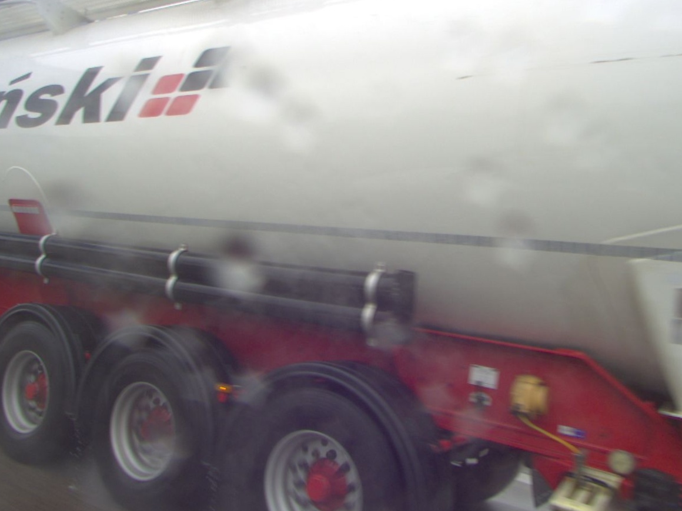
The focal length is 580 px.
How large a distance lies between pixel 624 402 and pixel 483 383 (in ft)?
2.11

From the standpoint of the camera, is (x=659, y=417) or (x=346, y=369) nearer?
(x=659, y=417)

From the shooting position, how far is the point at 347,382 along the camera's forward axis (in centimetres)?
333

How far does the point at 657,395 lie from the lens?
244 centimetres

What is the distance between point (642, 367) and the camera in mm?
2466

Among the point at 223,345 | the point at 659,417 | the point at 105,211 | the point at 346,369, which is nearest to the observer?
the point at 659,417

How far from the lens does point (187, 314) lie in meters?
3.95

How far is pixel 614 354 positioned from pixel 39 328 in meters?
4.74

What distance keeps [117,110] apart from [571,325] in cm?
336

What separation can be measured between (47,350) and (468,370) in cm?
318

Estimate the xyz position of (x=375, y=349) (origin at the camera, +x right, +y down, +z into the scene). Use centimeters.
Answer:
(20, 51, 325)

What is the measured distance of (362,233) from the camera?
3.02m

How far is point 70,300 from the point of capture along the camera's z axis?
15.8ft

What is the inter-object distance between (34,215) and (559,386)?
411 cm

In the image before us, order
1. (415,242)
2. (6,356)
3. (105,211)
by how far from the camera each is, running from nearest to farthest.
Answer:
(415,242), (105,211), (6,356)

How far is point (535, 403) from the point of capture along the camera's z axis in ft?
9.11

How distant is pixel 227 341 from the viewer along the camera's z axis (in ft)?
12.6

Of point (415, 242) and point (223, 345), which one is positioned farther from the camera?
point (223, 345)

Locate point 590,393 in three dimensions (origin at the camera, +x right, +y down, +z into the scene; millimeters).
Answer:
(1164, 620, 2640)

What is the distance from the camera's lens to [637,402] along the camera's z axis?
2509mm

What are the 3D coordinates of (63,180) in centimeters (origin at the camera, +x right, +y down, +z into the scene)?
(-205, -53, 437)

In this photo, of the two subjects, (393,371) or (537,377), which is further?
(393,371)

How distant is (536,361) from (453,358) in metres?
0.40
